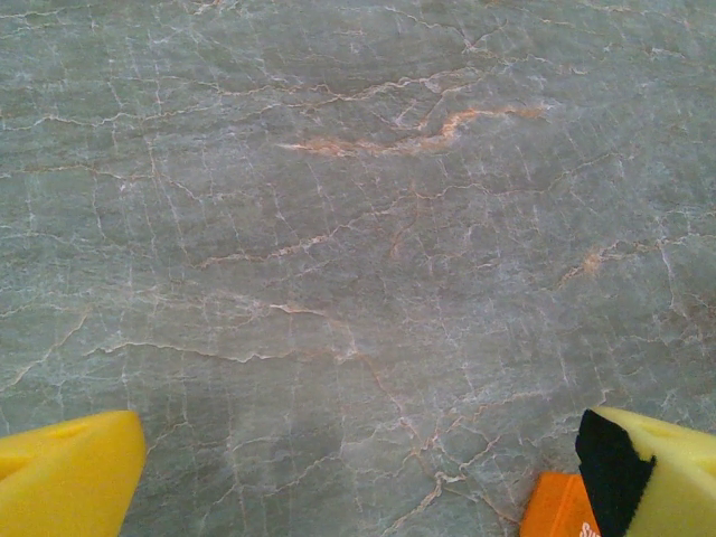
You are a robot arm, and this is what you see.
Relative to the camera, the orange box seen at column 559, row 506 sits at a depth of 18 cm.
